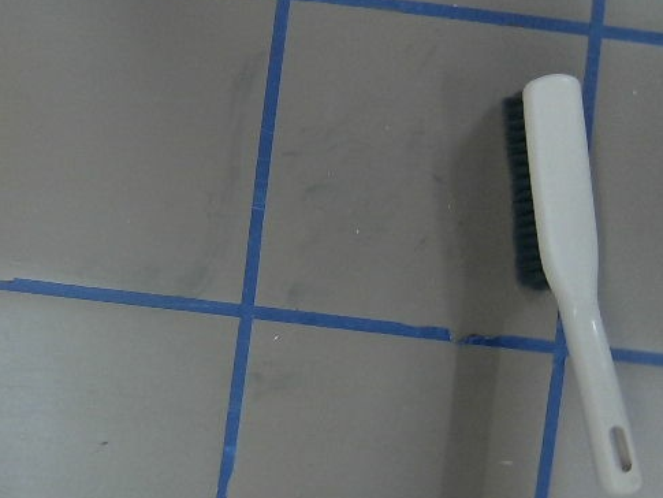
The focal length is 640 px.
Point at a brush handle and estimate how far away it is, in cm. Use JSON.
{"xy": [609, 426], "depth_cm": 41.4}
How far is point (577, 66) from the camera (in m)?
0.470
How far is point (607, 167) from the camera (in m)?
0.472
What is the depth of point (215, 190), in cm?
46.8
